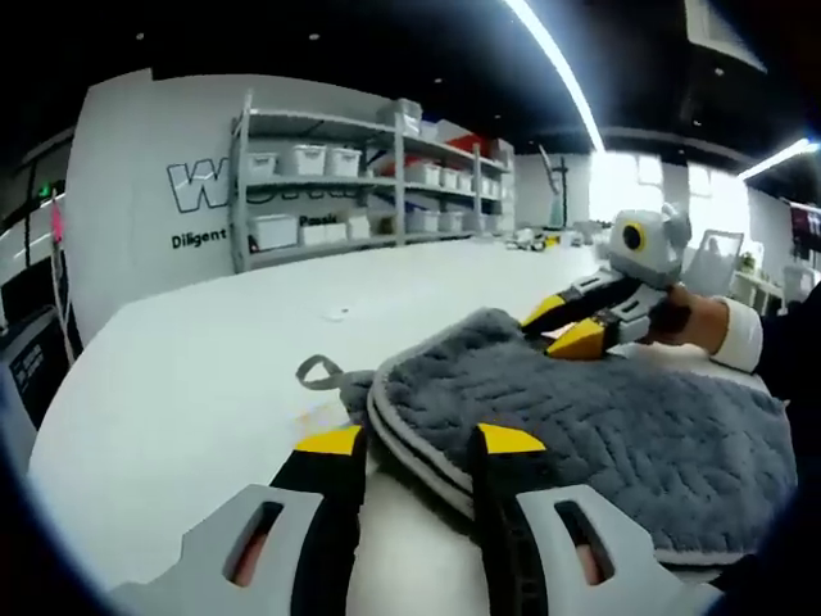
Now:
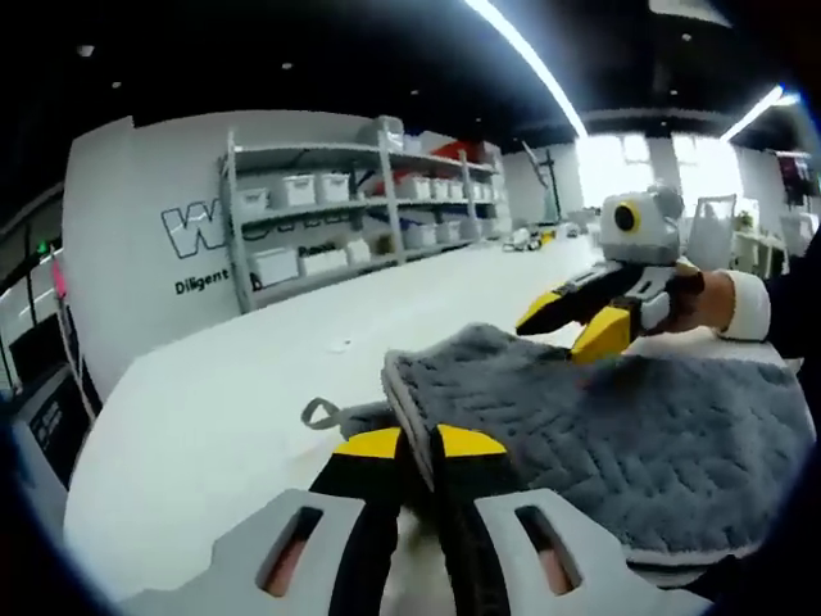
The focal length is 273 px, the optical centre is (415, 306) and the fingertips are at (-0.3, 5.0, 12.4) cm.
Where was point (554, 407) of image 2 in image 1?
[565, 396]
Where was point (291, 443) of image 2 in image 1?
[284, 405]
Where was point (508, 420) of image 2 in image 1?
[521, 407]
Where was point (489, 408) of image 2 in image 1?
[501, 396]
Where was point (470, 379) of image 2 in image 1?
[480, 368]
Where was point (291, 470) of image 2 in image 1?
[284, 433]
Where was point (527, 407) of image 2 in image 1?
[538, 393]
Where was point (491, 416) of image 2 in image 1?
[504, 404]
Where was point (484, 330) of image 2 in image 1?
[495, 316]
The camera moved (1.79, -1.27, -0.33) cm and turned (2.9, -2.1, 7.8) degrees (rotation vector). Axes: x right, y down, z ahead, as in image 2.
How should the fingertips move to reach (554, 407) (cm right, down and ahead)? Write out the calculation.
Same point in image 1: (565, 396)
Lens distortion: too large to triangulate
Depth by eye ≈ 13.7 cm
Right of the camera ≈ 8.1 cm
Down from the camera ≈ 5.9 cm
From the fingertips = (right, down, depth) - fingertips = (8.1, 5.9, 13.7) - (-0.3, 5.0, 12.4) = (8.4, 0.9, 1.3) cm
Would the fingertips close on that exact spot? no
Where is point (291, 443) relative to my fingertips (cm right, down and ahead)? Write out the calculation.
Same point in image 1: (284, 405)
Lens distortion: too large to triangulate
Depth by eye ≈ 18.5 cm
Right of the camera ≈ -10.0 cm
Down from the camera ≈ 11.1 cm
From the fingertips = (right, down, depth) - fingertips = (-10.0, 11.1, 18.5) - (-0.3, 5.0, 12.4) = (-9.7, 6.1, 6.1) cm
Would the fingertips close on that exact spot? no
